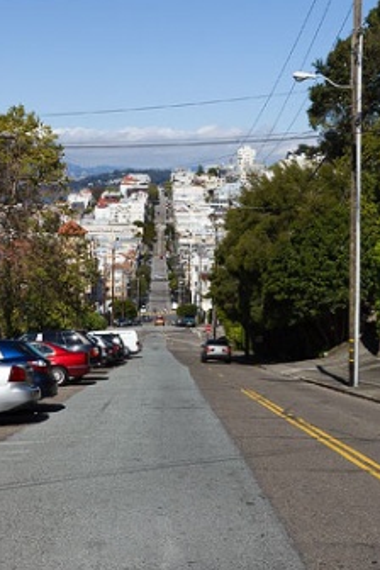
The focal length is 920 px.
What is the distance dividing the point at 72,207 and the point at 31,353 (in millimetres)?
23768

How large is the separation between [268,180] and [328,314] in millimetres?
31956

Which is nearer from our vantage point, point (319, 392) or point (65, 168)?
point (319, 392)

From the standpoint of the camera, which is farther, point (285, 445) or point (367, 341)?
point (285, 445)

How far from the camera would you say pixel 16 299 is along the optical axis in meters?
37.0

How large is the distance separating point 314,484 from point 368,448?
9.31 ft

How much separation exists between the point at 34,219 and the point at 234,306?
879 inches

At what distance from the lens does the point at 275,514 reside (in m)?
7.70

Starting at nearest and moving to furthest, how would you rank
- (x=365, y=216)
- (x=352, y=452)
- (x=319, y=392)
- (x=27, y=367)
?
(x=365, y=216) < (x=352, y=452) < (x=27, y=367) < (x=319, y=392)

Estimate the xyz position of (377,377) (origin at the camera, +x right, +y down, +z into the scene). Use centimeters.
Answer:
(134, 66, 657)

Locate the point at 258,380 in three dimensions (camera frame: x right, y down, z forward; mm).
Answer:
(2245, 3134, 30102)

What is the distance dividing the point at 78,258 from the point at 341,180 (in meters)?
32.8

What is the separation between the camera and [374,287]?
5.80m

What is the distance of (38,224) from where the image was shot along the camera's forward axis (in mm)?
36728

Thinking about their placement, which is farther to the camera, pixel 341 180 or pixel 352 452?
pixel 352 452

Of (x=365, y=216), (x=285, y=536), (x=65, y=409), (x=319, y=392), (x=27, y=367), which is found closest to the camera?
(x=365, y=216)

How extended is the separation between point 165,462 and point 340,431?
4.24 m

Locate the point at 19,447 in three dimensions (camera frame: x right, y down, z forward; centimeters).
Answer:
(-230, 219, 1244)

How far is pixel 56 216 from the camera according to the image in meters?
37.4

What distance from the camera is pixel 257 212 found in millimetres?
46533

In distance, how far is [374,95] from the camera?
15.9 feet

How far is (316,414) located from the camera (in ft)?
55.7

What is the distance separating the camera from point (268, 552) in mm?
6404
